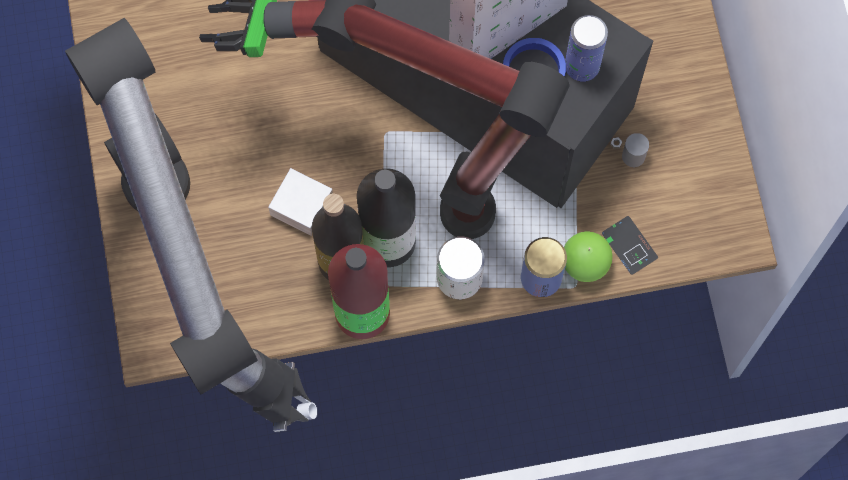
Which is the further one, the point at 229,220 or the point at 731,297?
the point at 731,297

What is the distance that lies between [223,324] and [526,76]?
525 millimetres

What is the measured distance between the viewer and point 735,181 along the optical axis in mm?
3171

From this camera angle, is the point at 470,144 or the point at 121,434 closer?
the point at 470,144

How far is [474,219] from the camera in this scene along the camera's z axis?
10.179ft

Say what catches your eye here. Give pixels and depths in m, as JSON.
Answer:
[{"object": "card", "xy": [630, 245], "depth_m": 3.138}]

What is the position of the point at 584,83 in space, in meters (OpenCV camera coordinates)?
(0.240, -0.234, 2.915)

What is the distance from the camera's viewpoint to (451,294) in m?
3.087

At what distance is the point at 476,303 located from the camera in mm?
3111

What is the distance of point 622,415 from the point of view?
12.766 feet

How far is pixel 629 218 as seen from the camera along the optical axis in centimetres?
315.2

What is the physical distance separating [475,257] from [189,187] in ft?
1.619

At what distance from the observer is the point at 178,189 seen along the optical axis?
8.531 ft

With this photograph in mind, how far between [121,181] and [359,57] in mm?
432

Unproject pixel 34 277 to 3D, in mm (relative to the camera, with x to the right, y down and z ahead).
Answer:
(-794, 76, 3973)

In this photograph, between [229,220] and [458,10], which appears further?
[229,220]

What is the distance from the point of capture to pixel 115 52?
2.542m

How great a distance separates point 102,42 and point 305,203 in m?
0.643
